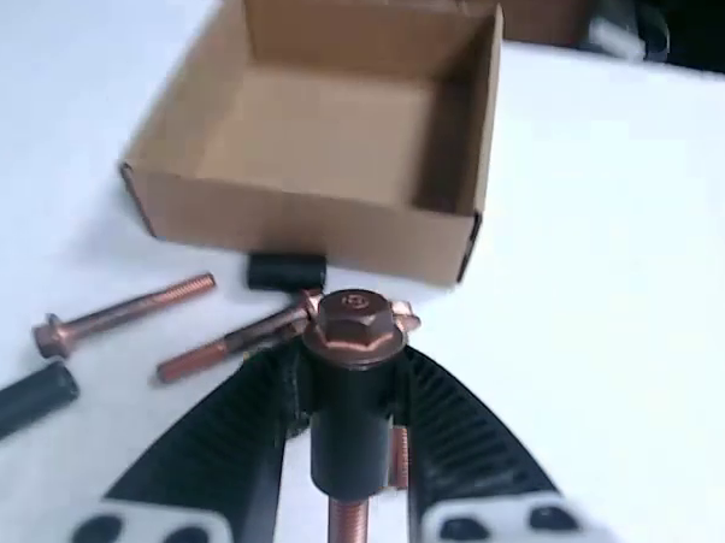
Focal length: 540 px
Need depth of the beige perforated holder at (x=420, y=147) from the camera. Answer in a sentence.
I can't answer that: there isn't a beige perforated holder in the photo.
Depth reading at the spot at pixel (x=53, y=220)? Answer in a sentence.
From the lens, the spot at pixel (x=53, y=220) is about 27.5 cm away.
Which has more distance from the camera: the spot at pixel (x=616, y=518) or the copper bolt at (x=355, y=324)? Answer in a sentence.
Of the pair the copper bolt at (x=355, y=324) and the spot at pixel (x=616, y=518), the one farther out is the spot at pixel (x=616, y=518).
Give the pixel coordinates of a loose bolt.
(x=228, y=342)
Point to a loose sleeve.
(x=288, y=271)
